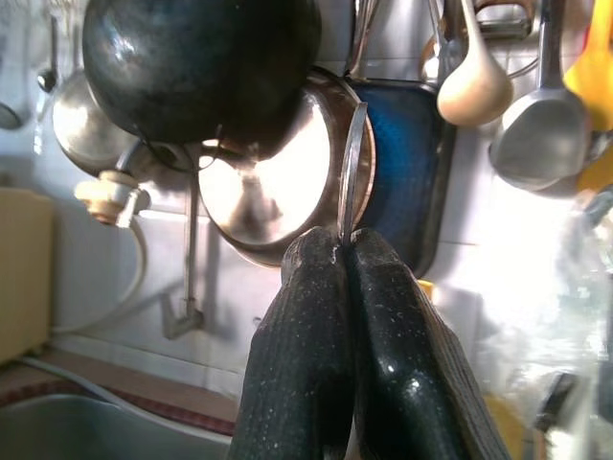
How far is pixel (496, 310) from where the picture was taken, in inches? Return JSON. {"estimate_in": 19.0}
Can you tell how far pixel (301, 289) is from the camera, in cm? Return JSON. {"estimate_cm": 6.8}
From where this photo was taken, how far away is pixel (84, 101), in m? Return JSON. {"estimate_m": 0.513}
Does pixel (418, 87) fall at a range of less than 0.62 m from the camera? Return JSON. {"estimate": true}
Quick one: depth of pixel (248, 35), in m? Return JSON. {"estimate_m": 0.411}
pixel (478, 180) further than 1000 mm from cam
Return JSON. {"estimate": false}
